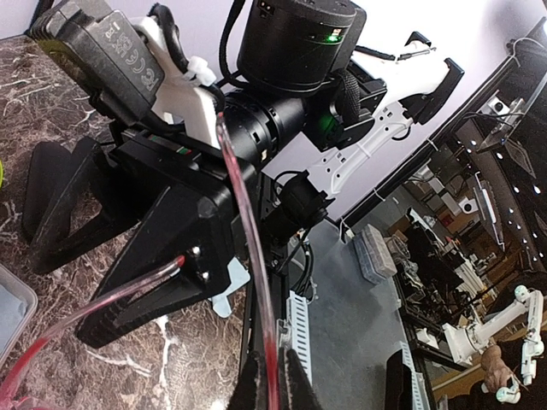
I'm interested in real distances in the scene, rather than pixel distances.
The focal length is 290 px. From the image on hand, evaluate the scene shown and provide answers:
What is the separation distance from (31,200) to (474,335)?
113.3cm

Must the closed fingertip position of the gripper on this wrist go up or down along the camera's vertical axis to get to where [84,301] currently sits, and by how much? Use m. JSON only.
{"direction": "down", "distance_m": 0.047}

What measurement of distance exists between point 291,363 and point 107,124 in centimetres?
53.0

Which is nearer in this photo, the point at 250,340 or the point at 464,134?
the point at 250,340

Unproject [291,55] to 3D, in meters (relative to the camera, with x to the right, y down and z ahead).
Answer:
(0.013, -0.080, 0.140)

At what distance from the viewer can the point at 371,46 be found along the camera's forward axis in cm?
55.7

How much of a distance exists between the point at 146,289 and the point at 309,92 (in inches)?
5.62

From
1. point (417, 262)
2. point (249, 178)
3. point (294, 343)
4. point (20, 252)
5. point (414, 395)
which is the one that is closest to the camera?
point (249, 178)

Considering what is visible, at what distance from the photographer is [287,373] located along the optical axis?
7.8cm

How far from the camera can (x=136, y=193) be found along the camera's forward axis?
0.550 feet

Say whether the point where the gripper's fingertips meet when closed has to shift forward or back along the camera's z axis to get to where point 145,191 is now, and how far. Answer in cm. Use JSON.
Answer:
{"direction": "forward", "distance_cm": 5.7}

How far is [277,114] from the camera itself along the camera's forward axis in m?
0.183

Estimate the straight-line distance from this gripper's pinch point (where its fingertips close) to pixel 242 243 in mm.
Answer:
67

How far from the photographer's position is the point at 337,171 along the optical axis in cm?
46.1

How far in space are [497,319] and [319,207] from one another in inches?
29.21

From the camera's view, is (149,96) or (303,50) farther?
(303,50)

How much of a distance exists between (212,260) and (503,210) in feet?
19.181

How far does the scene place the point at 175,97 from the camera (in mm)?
125

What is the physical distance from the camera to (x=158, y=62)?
10.0 centimetres

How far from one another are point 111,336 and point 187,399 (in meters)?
0.217

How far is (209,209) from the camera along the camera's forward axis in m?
0.110

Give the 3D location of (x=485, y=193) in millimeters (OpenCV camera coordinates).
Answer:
(481, -28, 518)

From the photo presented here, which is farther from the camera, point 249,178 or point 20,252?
point 20,252

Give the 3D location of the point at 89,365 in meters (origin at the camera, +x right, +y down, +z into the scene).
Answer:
(-0.172, 0.154, 0.220)

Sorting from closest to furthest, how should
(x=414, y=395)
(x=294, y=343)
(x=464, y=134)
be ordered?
(x=294, y=343) < (x=414, y=395) < (x=464, y=134)

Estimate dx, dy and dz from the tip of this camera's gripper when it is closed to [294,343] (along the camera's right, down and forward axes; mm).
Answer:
(41, 157, 324)

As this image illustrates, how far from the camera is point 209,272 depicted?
0.430ft
